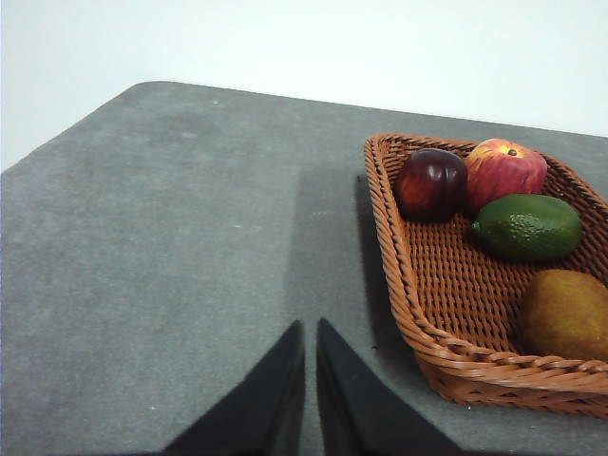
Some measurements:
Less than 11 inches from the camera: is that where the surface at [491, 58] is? No.
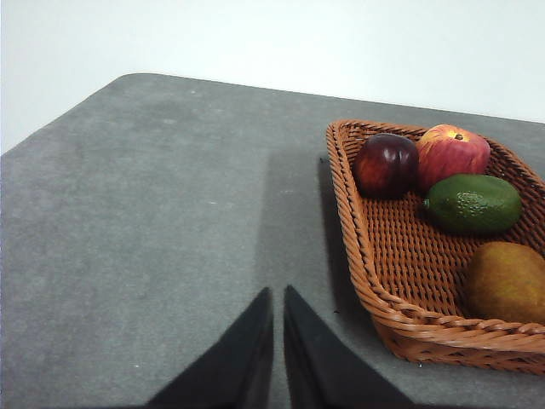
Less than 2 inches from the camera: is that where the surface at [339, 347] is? No.
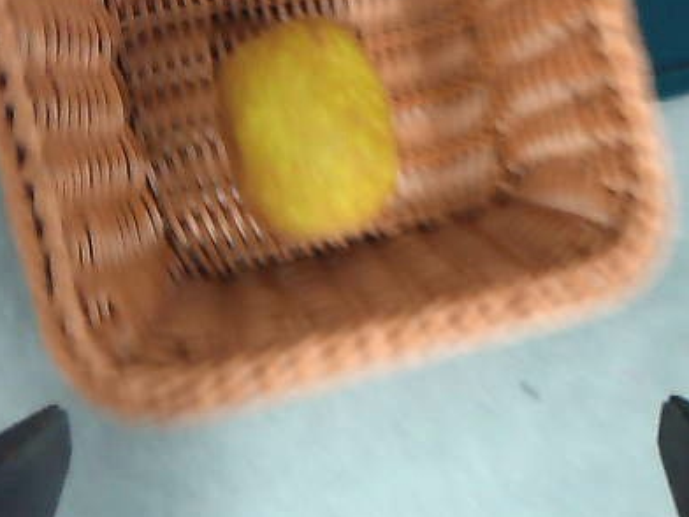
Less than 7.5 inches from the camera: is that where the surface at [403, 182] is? No.
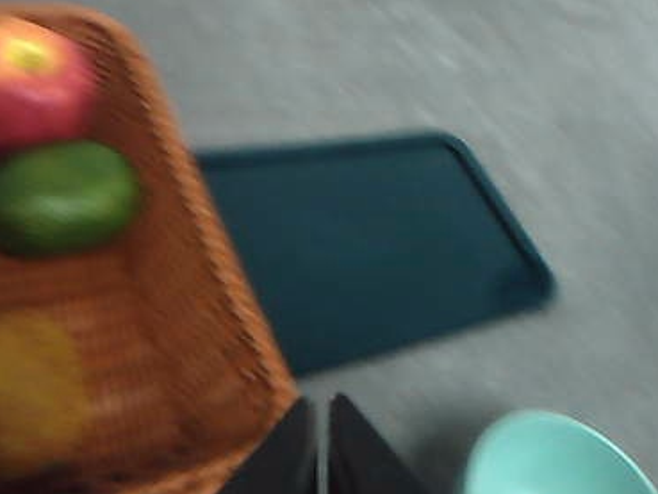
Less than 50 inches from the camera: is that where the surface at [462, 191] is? Yes.
